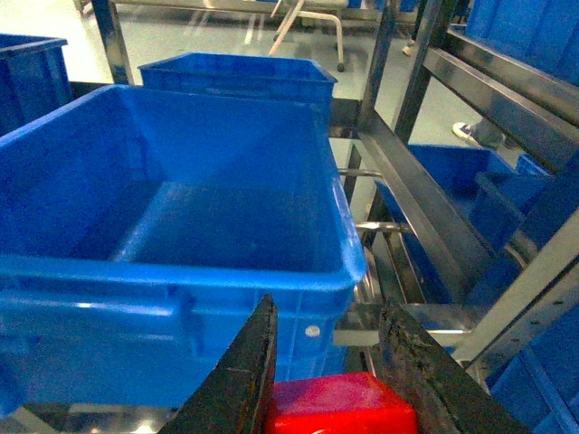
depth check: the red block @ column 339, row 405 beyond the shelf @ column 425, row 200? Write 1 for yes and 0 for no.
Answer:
0
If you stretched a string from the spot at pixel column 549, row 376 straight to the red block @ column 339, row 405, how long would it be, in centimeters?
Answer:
~61.4 centimeters
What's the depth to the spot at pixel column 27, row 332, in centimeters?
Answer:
About 21.2 centimeters.
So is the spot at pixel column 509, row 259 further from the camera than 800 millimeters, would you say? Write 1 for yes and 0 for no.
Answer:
0
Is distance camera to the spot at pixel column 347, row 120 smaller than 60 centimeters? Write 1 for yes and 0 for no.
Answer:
0
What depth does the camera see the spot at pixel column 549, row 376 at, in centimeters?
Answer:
Approximately 53.2 centimeters.
